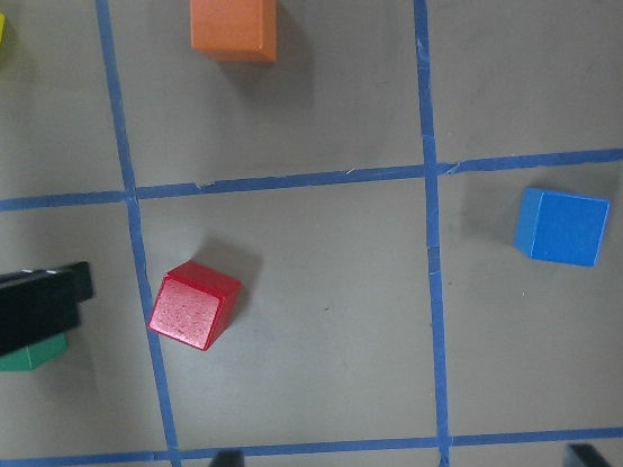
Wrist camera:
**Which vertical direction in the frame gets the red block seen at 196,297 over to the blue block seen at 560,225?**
Up

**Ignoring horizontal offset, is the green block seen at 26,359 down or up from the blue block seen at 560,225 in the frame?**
Down

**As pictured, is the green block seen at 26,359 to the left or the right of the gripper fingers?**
Left

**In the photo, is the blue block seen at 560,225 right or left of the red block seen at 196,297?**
Right

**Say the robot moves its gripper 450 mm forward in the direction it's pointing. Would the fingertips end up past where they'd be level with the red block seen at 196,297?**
Yes

